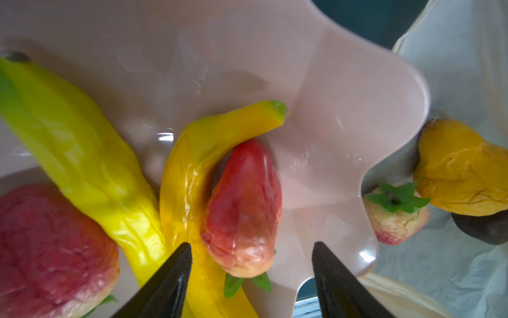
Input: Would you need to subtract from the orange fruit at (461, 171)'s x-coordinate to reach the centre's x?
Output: Yes
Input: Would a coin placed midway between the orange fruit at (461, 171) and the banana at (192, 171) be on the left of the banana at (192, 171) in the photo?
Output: No
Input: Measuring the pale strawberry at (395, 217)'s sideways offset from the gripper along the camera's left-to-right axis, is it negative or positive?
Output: Positive
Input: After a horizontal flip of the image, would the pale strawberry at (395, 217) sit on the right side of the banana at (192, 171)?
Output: No
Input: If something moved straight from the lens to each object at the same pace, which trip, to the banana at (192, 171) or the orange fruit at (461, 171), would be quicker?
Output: The banana
